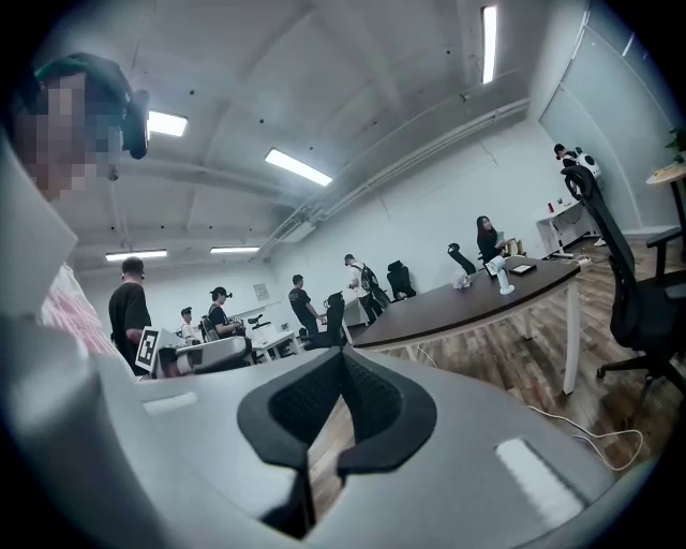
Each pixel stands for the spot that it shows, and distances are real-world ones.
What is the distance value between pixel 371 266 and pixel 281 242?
3363mm

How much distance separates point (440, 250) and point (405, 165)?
1.76m

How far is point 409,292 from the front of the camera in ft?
9.84

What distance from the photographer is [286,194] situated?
11.305 ft

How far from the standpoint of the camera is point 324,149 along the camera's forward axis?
2815 millimetres

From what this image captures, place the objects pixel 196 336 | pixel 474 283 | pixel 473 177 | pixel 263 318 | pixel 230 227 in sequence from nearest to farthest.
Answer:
pixel 474 283 → pixel 473 177 → pixel 196 336 → pixel 230 227 → pixel 263 318

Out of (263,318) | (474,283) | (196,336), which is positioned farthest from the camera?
(263,318)

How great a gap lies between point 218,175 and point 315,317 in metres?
3.01

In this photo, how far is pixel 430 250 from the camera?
298.4cm

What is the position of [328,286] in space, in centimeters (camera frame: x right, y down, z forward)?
(-39.1, 49.5, 441.1)

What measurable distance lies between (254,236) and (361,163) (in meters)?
3.41

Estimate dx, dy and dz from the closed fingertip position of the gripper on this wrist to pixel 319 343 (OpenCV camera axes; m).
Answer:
(-0.314, 1.002, 2.050)

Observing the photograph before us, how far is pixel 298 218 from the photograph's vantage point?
380.4 centimetres

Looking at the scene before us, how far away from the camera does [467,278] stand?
39.10 inches

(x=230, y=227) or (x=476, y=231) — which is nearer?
(x=476, y=231)

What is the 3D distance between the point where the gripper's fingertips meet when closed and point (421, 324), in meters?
0.84

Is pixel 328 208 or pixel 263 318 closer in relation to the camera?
pixel 328 208

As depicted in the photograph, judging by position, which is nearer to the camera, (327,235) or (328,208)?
(328,208)

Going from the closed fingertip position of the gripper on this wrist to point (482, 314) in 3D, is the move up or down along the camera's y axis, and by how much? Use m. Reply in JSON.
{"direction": "down", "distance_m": 0.143}

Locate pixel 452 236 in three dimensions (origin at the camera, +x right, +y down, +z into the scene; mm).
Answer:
(2094, -615, 2727)

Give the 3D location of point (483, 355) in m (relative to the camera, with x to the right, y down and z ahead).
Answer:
(1.294, 0.796, 1.108)

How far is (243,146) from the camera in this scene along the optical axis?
2002mm

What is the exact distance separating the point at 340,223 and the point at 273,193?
5.712 feet

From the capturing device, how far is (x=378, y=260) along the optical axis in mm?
3597

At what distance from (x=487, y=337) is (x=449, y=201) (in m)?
2.51

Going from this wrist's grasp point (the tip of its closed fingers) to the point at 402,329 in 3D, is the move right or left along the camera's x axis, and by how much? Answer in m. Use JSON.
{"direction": "right", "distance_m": 0.336}

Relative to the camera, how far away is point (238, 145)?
76.16 inches
